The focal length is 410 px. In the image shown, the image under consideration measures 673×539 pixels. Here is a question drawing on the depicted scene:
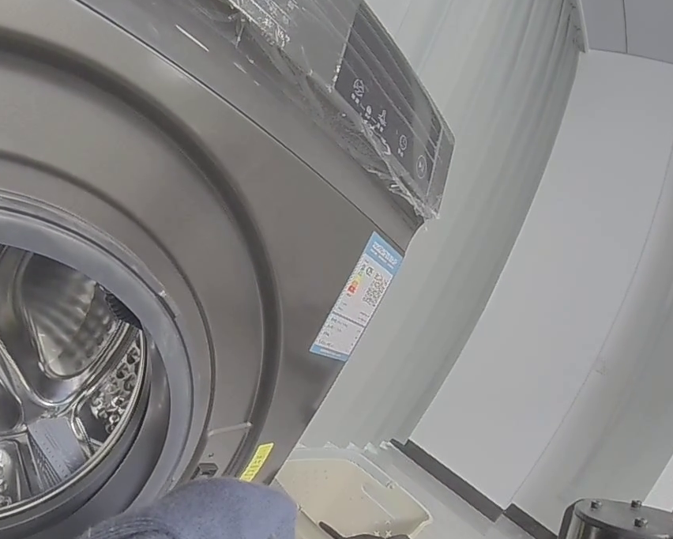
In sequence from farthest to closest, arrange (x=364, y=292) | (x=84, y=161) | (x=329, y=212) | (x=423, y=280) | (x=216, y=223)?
(x=423, y=280)
(x=364, y=292)
(x=329, y=212)
(x=216, y=223)
(x=84, y=161)

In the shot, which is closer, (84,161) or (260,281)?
(84,161)

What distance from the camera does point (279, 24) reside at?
0.648ft

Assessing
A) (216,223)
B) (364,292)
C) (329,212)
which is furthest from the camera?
(364,292)

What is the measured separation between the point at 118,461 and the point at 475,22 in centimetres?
164.8

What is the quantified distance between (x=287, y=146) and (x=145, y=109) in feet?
0.289

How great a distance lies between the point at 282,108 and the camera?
0.224m

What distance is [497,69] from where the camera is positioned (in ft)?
5.213

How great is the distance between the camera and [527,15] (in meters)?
1.692

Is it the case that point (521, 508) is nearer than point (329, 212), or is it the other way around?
point (329, 212)

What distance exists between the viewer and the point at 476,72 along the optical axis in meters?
1.463

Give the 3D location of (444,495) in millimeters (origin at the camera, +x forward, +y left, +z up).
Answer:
(2074, -636, -1184)

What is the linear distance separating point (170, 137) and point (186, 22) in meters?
0.056

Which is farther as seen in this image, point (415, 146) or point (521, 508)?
point (521, 508)

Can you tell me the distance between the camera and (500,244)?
2268mm

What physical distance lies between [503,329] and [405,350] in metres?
0.830

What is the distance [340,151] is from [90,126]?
15.9cm

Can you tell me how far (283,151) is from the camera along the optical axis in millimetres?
237

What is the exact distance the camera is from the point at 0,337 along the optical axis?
0.376 m

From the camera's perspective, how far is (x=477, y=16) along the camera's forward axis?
136.2 cm

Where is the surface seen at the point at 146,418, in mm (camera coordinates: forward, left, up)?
(274, 139, -114)

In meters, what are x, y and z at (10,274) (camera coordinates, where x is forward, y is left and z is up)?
(0.364, 0.362, -0.001)

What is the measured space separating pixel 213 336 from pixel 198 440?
9.5 centimetres
